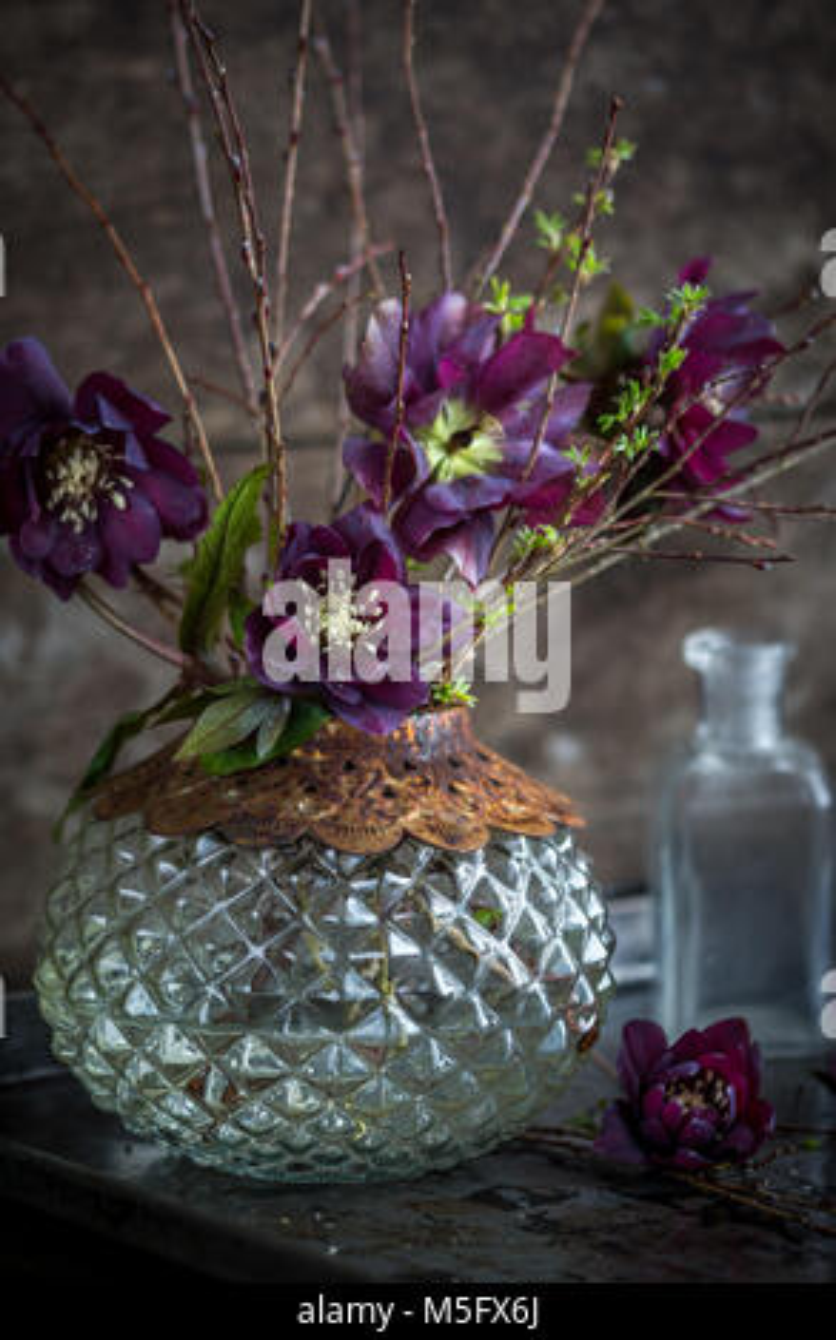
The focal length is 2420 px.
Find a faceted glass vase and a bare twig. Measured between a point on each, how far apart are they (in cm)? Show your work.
Faceted glass vase: at (323, 993), depth ≈ 64.9 cm
Bare twig: at (572, 303), depth ≈ 66.1 cm
Offset across the image ≈ 19.9 cm
Depth offset = 66.1 - 64.9 = 1.2 cm
Straight-line distance = sqrt(offset across the image^2 + depth offset^2) = sqrt(19.9^2 + 1.2^2) = 19.9 cm
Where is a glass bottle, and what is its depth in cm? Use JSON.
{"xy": [743, 856], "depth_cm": 84.4}
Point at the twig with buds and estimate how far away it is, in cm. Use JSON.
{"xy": [398, 377], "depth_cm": 64.4}
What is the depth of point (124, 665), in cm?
98.3
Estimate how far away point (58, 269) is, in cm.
93.7
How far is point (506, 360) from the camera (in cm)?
66.1
